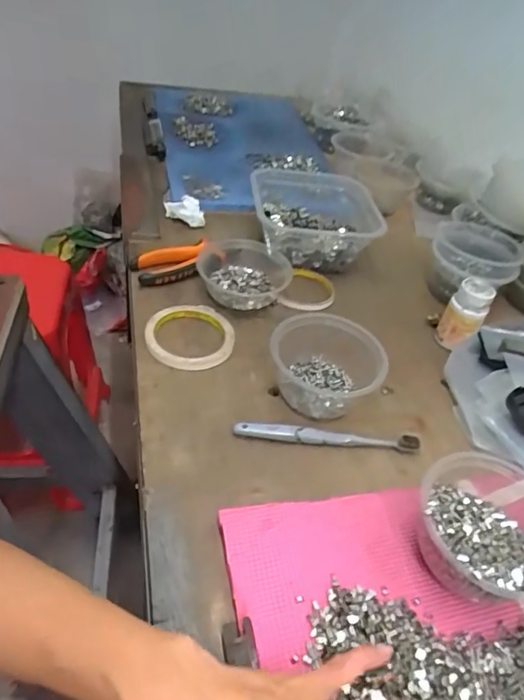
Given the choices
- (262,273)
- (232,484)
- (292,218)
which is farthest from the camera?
(292,218)

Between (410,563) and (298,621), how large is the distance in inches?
4.08

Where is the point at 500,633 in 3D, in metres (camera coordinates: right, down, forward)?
(0.176, 0.209, 0.380)

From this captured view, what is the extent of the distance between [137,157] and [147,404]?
539 mm

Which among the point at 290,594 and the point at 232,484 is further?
the point at 232,484

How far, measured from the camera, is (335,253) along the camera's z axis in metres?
0.69

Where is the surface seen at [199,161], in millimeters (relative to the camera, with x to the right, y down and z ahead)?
(-105, -317, 869)

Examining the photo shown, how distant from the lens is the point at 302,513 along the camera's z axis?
1.403 ft

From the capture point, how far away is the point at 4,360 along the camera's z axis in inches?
22.59

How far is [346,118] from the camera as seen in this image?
3.420 ft

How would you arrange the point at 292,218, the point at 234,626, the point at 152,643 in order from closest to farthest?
the point at 152,643, the point at 234,626, the point at 292,218

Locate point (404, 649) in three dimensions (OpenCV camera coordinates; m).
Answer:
(0.097, 0.203, 0.350)

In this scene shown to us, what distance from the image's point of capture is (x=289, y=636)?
0.36 metres

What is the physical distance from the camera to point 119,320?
1.51m

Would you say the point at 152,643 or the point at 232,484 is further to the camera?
the point at 232,484

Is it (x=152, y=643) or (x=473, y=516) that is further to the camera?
(x=473, y=516)

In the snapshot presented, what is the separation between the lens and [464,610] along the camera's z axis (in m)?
0.39

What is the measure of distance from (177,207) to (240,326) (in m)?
0.24

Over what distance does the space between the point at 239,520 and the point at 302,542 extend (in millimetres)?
53

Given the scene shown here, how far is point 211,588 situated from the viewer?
38.3 cm

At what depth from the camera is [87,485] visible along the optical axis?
1.03 m

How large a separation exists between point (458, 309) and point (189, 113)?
2.285ft

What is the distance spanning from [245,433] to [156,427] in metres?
0.09
